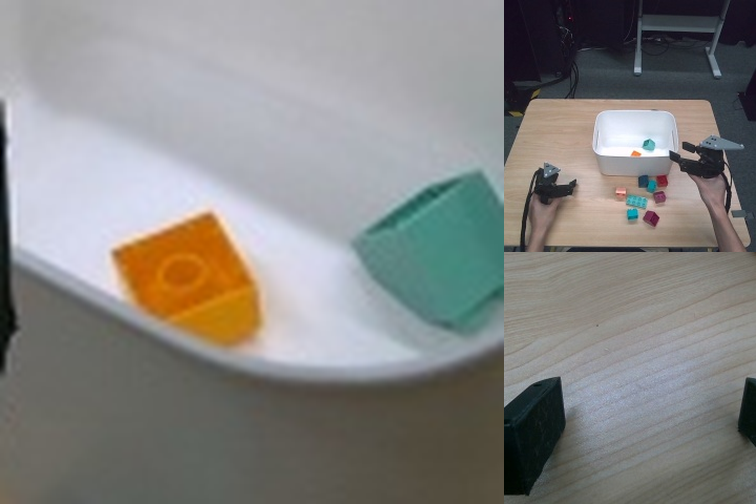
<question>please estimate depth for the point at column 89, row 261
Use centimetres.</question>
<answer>That's 34 centimeters.</answer>
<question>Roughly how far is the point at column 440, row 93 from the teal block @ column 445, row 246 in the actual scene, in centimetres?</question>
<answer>Roughly 6 centimeters in a straight line.</answer>
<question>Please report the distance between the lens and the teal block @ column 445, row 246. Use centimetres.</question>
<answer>I'd estimate 30 centimeters.</answer>
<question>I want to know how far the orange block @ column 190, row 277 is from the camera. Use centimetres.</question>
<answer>I'd estimate 31 centimeters.</answer>
